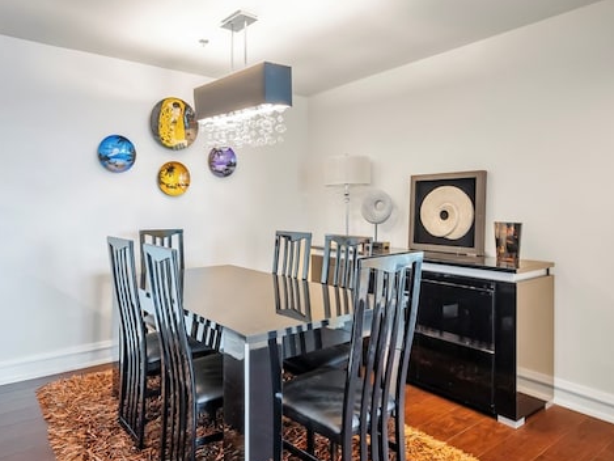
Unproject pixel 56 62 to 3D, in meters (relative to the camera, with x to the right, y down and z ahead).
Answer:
(-2.02, -1.36, 3.24)

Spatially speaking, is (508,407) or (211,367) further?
(508,407)

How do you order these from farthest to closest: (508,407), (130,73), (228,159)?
(228,159) → (130,73) → (508,407)

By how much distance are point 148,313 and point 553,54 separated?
10.6 ft

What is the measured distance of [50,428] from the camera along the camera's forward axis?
2.49 m

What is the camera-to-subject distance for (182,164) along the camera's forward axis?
4018 mm

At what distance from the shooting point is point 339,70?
4.09m

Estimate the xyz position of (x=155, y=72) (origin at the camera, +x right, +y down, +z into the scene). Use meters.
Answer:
(-1.41, -1.46, 3.81)

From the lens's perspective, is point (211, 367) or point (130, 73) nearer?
point (211, 367)

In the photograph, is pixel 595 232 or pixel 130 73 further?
pixel 130 73

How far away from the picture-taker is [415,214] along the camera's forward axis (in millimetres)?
3889

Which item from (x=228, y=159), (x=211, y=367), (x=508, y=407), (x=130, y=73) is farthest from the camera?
(x=228, y=159)

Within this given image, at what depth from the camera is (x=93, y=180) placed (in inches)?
137

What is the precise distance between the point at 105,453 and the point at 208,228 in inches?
92.2

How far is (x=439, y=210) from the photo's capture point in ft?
12.2

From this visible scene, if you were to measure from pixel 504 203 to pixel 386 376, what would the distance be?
209cm

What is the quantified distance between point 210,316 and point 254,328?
29 centimetres

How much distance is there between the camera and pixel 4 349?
3.10 metres

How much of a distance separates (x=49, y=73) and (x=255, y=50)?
1671 mm

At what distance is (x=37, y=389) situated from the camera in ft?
9.84

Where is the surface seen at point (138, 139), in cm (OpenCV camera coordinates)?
(-152, -82, 371)

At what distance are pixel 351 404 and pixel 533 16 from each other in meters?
2.87

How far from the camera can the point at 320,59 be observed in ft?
12.3
